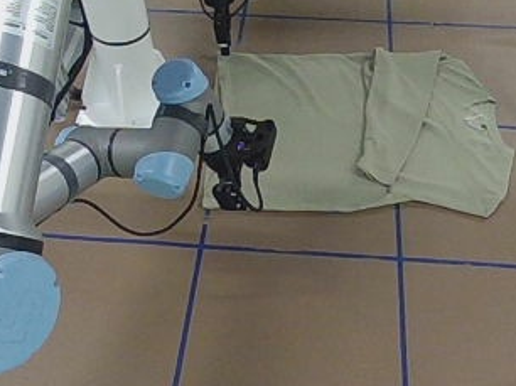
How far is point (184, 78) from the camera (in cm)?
88.4
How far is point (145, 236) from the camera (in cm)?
127.3
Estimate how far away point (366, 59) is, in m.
1.571
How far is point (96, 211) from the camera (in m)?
1.293
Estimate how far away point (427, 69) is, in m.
1.567
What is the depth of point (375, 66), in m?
1.545
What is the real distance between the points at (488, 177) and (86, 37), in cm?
91.2
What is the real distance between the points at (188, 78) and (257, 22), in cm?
91.2
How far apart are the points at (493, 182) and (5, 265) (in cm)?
108.1
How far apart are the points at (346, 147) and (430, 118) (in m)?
0.224
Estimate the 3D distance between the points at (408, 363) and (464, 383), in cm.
10.0
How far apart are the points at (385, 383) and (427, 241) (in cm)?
33.2
